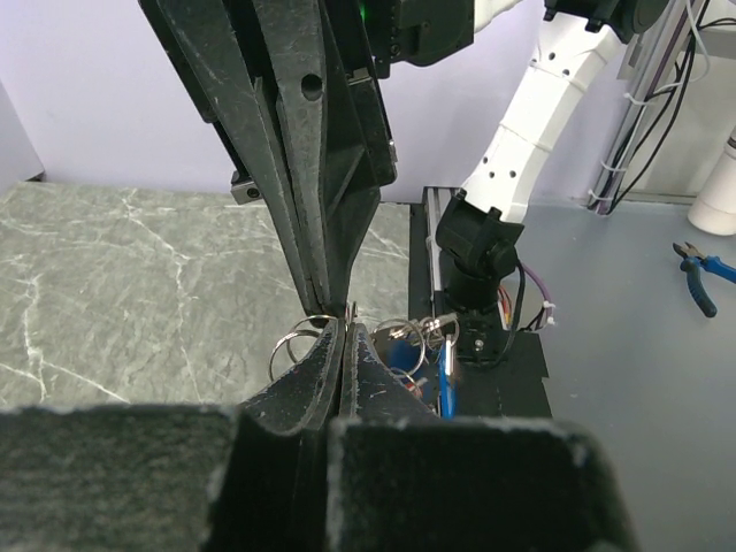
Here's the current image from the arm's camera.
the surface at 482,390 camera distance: 0.486 m
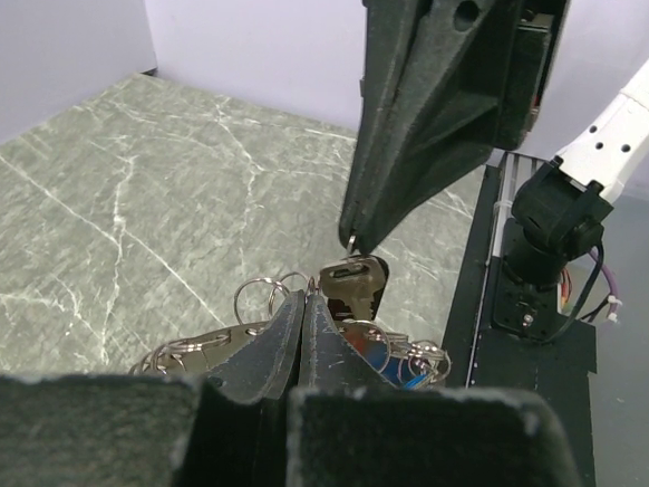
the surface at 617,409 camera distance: 0.421 m
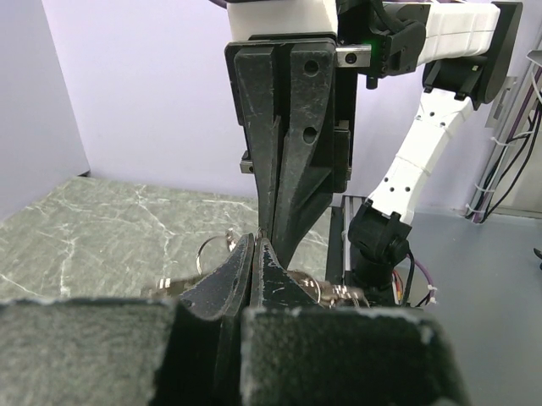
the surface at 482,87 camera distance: 0.432 m
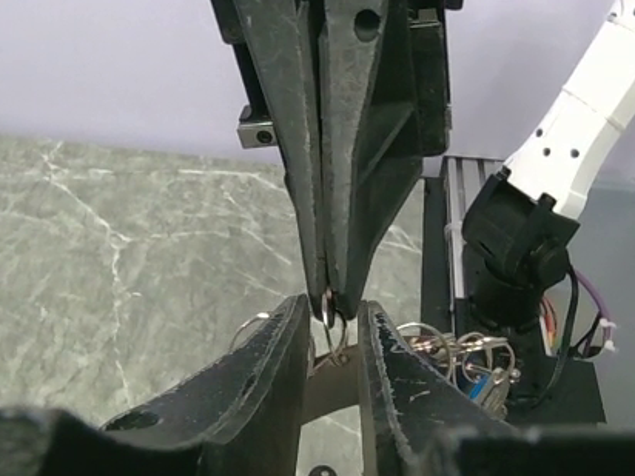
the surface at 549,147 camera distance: 0.469 m
